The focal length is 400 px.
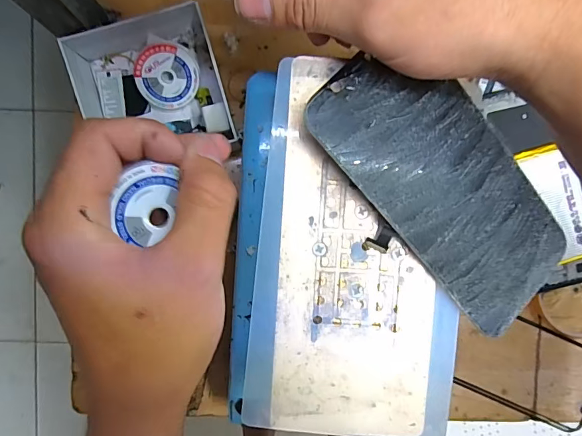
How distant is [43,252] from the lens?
14.2cm

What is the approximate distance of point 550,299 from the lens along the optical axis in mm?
348

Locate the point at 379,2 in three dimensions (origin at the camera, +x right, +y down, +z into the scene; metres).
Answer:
(0.033, -0.082, 0.156)

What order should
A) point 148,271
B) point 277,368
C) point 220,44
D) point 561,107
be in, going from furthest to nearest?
1. point 220,44
2. point 277,368
3. point 561,107
4. point 148,271

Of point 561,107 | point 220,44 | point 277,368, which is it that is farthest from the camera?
point 220,44

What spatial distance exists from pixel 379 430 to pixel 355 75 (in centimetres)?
17.7

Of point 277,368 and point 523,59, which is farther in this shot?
point 277,368

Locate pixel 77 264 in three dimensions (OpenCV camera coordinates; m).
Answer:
(-0.078, 0.017, 0.144)

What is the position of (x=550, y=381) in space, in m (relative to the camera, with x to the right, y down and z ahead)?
(0.225, 0.142, 0.349)

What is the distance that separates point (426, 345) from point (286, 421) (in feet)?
0.27

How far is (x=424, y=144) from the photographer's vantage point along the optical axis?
19.7 centimetres

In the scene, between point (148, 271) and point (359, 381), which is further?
point (359, 381)

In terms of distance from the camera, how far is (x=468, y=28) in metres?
0.15

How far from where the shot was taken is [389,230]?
197 mm

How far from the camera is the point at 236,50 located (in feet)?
1.07

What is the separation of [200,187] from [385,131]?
0.09 metres

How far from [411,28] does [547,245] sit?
0.14 m

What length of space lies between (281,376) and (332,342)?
0.03 metres

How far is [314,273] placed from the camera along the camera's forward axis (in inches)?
7.95

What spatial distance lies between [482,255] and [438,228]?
0.101ft

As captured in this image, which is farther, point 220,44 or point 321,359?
point 220,44

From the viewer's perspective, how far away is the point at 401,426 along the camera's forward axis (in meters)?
0.20

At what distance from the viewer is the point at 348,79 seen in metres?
0.19
